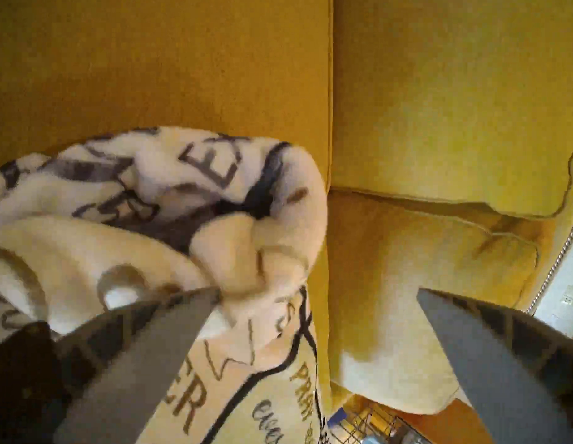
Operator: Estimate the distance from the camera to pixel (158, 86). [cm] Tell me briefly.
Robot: Close to 19.0 centimeters.
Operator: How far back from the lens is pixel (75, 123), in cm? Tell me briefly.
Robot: Around 16.6 centimeters.
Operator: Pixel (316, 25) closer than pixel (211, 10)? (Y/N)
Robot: N
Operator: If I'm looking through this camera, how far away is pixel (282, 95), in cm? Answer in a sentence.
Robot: I'd estimate 26.5 centimeters.
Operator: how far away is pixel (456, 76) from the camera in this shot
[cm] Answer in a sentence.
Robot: I'd say 27.1 centimeters.
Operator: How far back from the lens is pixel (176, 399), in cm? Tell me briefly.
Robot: Estimated at 21.5 centimeters.
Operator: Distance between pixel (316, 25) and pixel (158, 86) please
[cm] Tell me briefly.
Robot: Somewhere around 16.1 centimeters.
